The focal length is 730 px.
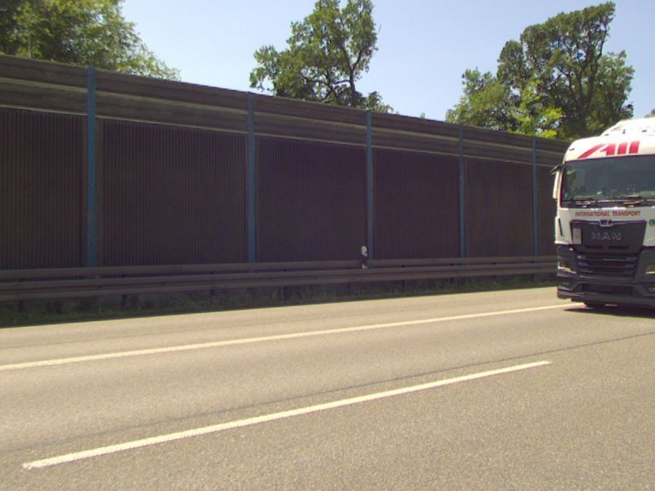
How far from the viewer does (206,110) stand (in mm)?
17025

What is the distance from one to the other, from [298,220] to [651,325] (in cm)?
919

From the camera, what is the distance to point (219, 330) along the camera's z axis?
11239mm

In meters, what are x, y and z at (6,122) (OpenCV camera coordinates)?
(-6.19, -2.28, 14.03)

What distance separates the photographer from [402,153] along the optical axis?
69.3 ft

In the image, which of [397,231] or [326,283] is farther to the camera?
[397,231]

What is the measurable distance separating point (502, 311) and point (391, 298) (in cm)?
358

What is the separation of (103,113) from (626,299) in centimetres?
1118

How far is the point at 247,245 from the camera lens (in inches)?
694

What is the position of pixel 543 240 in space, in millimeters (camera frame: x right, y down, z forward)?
(7615, -158, 25585)

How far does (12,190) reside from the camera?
46.2ft

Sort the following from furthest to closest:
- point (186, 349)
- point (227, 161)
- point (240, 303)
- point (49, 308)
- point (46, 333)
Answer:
point (227, 161)
point (240, 303)
point (49, 308)
point (46, 333)
point (186, 349)

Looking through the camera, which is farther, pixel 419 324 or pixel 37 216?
pixel 37 216

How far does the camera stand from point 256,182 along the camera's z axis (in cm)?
1786

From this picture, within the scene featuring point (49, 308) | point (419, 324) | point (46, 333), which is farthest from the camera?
point (49, 308)

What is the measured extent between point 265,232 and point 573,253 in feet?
23.9

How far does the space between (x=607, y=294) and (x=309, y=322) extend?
602 cm

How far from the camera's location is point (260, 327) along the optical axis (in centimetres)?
1173

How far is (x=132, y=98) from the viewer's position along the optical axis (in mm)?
15799

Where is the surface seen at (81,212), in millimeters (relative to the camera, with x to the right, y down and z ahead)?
(-5056, -659, 14931)

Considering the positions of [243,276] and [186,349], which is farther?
[243,276]

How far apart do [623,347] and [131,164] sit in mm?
10591

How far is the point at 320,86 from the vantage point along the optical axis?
228 ft
